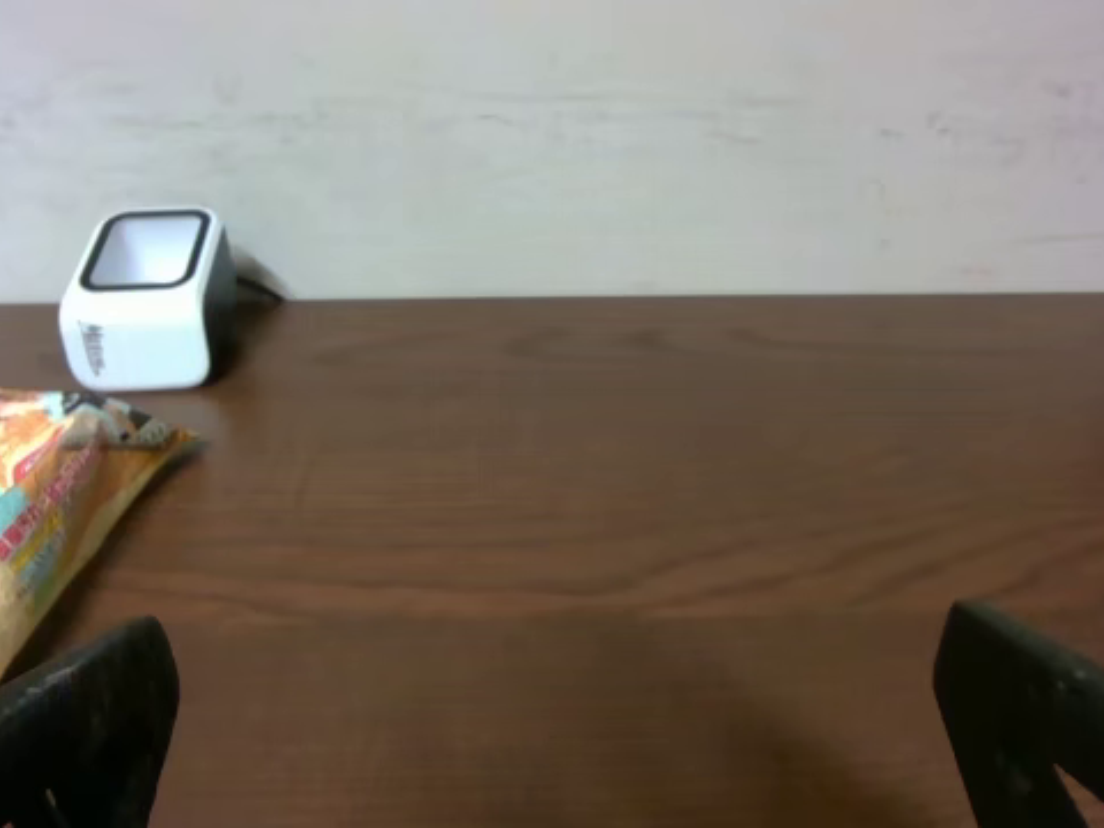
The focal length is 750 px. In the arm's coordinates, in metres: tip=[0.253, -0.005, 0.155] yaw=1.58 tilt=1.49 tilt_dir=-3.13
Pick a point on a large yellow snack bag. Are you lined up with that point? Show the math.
Large yellow snack bag: at (47, 458)
Spot straight below the gripper: below the image
Error right in the image ≈ -0.222 m
Error up in the image ≈ 0.209 m
Image right, in the arm's axes = (cos(yaw), sin(yaw)) = (cos(1.58), sin(1.58)) = (-0.009, 1.000)
Image up, in the arm's axes = (-sin(yaw), cos(yaw)) = (-1.000, -0.009)
Move = error right * image right + error up * image up = -0.222 * (-0.009, 1.000) + 0.209 * (-1.000, -0.009) = (-0.207, -0.224) m
Target = tip + move = (0.253, -0.005) + (-0.207, -0.224) = (0.046, -0.229) m
Distance to move = sqrt((-0.207)^2 + (-0.224)^2) = 0.305 m
Lined up (within 0.02 m)? 0.305 >= 0.02, so no
